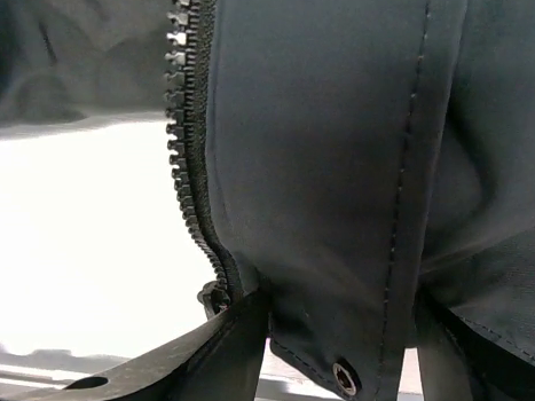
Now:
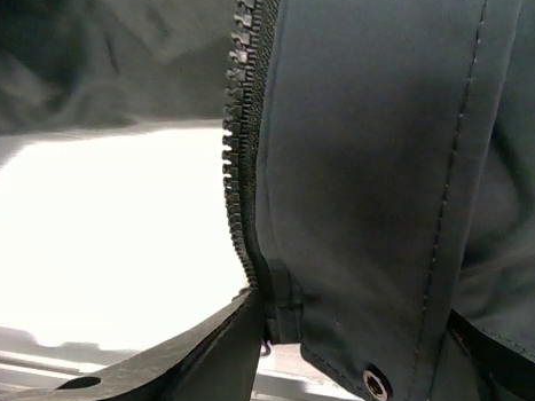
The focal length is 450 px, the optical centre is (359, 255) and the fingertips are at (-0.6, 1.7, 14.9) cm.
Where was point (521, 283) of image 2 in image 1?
[492, 271]
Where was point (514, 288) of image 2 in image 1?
[486, 275]
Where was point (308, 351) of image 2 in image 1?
[277, 344]
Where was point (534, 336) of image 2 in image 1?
[508, 322]
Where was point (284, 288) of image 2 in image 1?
[252, 280]
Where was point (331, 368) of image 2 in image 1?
[301, 361]
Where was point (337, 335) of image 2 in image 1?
[307, 327]
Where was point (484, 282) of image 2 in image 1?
[453, 271]
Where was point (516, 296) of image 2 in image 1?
[487, 283]
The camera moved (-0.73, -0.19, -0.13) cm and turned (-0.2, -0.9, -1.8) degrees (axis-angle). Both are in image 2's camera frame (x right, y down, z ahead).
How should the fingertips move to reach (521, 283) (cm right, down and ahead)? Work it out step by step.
Same point in image 1: (492, 271)
Lens distortion: small
Corrected for the turn = (492, 271) rotated by (0.2, 0.9, 1.8) degrees = (499, 274)
Disparity in x = 499 − 521 = -22 px
Pixels from centre = 499 − 359 = 140 px
Depth = (focal length × move right − pixels from centre × move ahead) / disparity = (450 × (-0.73) − 140 × (-0.13)) / (-22) = (-328.5 − (-18.2)) / (-22) = -310.3 / (-22) = 14.1 cm
Right of the camera = (x − centre x) × depth / focal length = (521 − 359) × 14.1 / 450 = 5.1 cm
Down from the camera = (y − centre y) × depth / focal length = (283 − 255) × 14.1 / 450 = 0.9 cm
From the fingertips = (right, down, depth) − fingertips = (5.1, 0.9, 14.1) − (-0.6, 1.7, 14.9) = (5.7, -0.8, -0.8) cm
Would closing now pinch that exact spot? no
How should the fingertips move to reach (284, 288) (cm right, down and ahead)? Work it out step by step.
Same point in image 1: (252, 280)
Lens distortion: small
Corrected for the turn = (252, 280) rotated by (0.2, 0.9, 1.8) degrees = (259, 275)
Disparity in x = 259 − 284 = -25 px
Pixels from centre = 259 − 359 = -100 px
Depth = (focal length × move right − pixels from centre × move ahead) / disparity = (450 × (-0.73) − (-100) × (-0.13)) / (-25) = (-328.5 − 13) / (-25) = -341.5 / (-25) = 13.7 cm
Right of the camera = (x − centre x) × depth / focal length = (284 − 359) × 13.7 / 450 = -2.3 cm
Down from the camera = (y − centre y) × depth / focal length = (288 − 255) × 13.7 / 450 = 1.0 cm
From the fingertips = (right, down, depth) − fingertips = (-2.3, 1.0, 13.7) − (-0.6, 1.7, 14.9) = (-1.7, -0.7, -1.2) cm
Would closing now pinch that exact spot? maybe
